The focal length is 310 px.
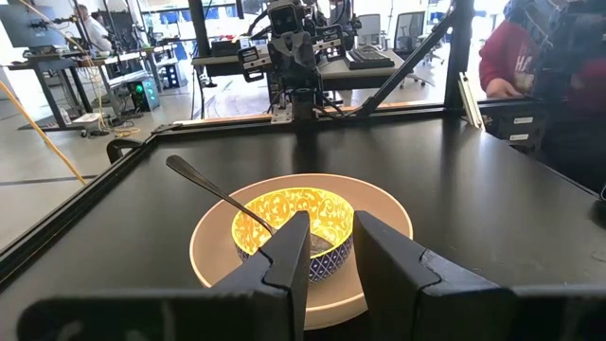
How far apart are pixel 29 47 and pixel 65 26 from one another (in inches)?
18.38

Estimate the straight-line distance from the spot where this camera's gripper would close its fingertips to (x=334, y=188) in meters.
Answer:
0.28

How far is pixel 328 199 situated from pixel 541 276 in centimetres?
21.8

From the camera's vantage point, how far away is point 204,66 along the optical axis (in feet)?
3.90

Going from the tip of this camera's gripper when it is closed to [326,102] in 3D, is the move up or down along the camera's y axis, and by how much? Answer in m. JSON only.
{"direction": "up", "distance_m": 0.205}

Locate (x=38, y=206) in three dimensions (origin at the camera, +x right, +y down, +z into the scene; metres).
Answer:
(-2.043, 0.251, 2.318)

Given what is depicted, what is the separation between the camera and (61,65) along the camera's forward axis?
3.73 meters

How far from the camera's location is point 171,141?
0.74 metres

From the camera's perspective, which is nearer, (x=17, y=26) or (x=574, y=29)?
(x=574, y=29)

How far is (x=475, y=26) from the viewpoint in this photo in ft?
2.33

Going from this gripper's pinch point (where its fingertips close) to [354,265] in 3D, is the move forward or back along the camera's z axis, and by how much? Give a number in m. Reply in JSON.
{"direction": "forward", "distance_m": 0.195}

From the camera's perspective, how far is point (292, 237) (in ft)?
0.27

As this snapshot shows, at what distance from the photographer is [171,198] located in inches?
19.33

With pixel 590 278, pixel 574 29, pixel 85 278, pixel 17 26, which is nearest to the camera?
pixel 590 278

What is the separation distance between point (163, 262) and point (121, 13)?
4.74 meters

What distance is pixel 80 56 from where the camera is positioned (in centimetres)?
380.7

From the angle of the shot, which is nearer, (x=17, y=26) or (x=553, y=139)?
(x=553, y=139)

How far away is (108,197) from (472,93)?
78.1 centimetres

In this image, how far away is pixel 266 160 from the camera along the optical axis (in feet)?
1.95

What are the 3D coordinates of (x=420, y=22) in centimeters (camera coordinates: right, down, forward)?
(185.9, -242.9, 489.7)

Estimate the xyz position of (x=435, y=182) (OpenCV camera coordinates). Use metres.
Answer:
(0.199, 0.014, 0.468)

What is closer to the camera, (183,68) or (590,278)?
(590,278)

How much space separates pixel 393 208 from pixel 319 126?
47.2cm

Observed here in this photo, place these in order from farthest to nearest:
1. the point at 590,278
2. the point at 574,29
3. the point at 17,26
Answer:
the point at 17,26
the point at 574,29
the point at 590,278

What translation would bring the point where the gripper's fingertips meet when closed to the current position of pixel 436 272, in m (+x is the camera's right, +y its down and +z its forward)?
(0.017, 0.001, -0.047)

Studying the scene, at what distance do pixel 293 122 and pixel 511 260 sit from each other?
0.56 meters

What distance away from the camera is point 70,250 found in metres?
0.38
